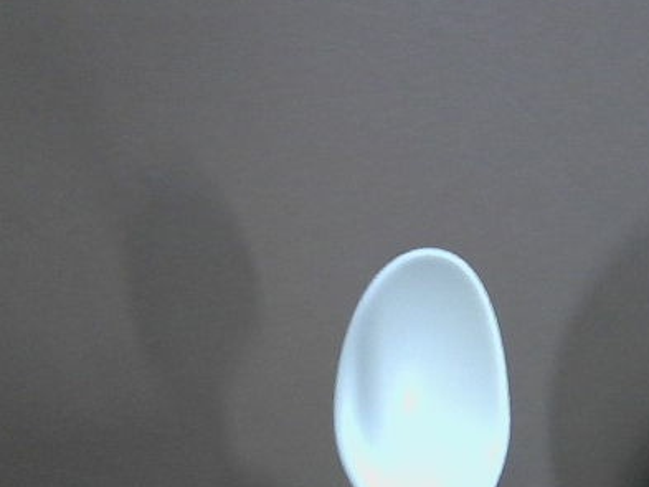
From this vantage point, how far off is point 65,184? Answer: I'd estimate 224 mm.
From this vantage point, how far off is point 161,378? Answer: I'd estimate 221 mm.
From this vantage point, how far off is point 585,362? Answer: I'd estimate 236 mm.
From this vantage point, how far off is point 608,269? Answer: I'd estimate 240 mm.
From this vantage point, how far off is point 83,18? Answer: I'd estimate 229 mm.
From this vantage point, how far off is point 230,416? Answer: I'd estimate 222 mm.
